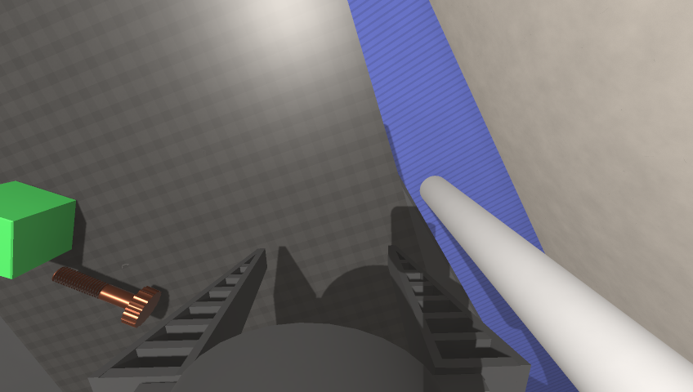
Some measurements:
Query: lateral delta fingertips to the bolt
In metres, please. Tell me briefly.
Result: 0.135m left, more or less.
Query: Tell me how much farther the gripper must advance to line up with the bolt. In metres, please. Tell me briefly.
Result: Approx. 0.013m.
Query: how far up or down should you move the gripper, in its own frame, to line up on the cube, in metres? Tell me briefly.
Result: About 0.017m up.
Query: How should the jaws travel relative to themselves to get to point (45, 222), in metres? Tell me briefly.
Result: 0.159m left, 0.017m up and 0.010m forward in the hand's frame.
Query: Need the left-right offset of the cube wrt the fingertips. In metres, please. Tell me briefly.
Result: 0.159m left, roughly.
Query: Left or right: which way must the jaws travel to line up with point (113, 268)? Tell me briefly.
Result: It's left for point (113, 268).
